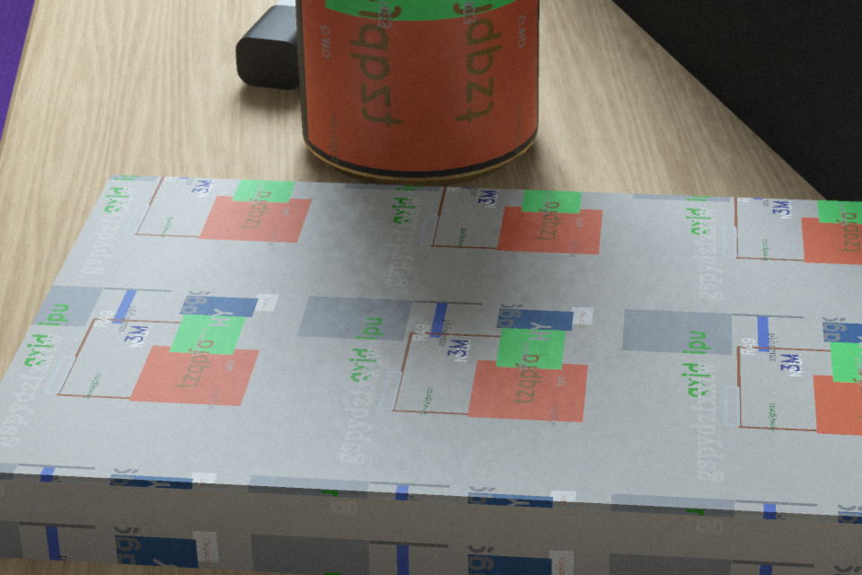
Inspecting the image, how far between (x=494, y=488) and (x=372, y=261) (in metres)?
0.096

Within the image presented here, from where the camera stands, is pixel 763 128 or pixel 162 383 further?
pixel 763 128

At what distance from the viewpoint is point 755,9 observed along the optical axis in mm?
595

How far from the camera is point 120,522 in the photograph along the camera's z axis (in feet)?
1.429

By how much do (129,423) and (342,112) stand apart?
15.2 cm

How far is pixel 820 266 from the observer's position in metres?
0.501

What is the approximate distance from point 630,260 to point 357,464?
102 mm

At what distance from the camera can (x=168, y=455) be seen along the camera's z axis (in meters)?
0.438

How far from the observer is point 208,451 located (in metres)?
0.439

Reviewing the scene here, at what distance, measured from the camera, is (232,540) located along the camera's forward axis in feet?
1.426

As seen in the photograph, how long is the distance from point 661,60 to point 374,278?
0.613ft

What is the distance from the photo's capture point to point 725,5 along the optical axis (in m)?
0.613

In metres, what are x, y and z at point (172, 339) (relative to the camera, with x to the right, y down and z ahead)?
(-0.057, 0.011, 0.478)

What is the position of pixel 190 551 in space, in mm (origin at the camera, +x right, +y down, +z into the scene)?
(-48, 53, 437)

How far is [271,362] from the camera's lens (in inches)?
18.44

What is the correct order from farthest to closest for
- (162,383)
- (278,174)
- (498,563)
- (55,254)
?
(278,174), (55,254), (162,383), (498,563)

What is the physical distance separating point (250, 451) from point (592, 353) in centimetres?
8.0

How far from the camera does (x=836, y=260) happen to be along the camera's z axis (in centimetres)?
50.3

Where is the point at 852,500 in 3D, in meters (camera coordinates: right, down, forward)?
(0.082, 0.041, 0.420)

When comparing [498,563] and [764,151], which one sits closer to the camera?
[498,563]

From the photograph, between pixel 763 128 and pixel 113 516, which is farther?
pixel 763 128

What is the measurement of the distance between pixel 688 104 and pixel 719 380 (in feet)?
0.599

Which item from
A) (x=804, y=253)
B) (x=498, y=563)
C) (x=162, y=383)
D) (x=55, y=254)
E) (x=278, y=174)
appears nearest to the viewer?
(x=498, y=563)
